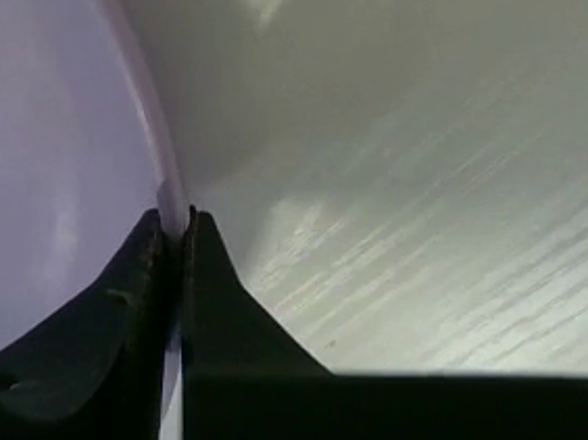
<question>Which is at a greater distance from the camera, the spot at pixel (511, 178) or the spot at pixel (432, 357)? Reply in plain English.</question>
<answer>Looks like the spot at pixel (432, 357).</answer>
<question>distance camera the spot at pixel (322, 205)
Measure in cm. Reply in plain English.</question>
<answer>About 15.4 cm.</answer>
<question>i need the depth for the spot at pixel (276, 276)
Measure in cm. Reply in plain English.</question>
<answer>About 16.4 cm from the camera.</answer>
<question>Estimate the distance between the camera and the spot at pixel (226, 232). Measure in cm. Reply in plain English.</question>
<answer>Roughly 16.1 cm.</answer>
<question>Give the depth of the spot at pixel (407, 1) relative to the camera. Measure in cm. Reply in plain English.</question>
<answer>Depth: 13.1 cm.</answer>
<question>Please report the distance between the lens and the spot at pixel (561, 370). Measure in cm. Reply in plain English.</question>
<answer>I'd say 16.2 cm.</answer>
<question>Distance between the spot at pixel (226, 232) and the spot at pixel (511, 178) please
Measure in cm. Reply in plain English.</question>
<answer>roughly 5.4 cm</answer>
<question>Can you estimate how far the spot at pixel (322, 205) is from the spot at pixel (432, 357) in cm? Reply in plain English.</question>
<answer>Close to 3.9 cm.</answer>
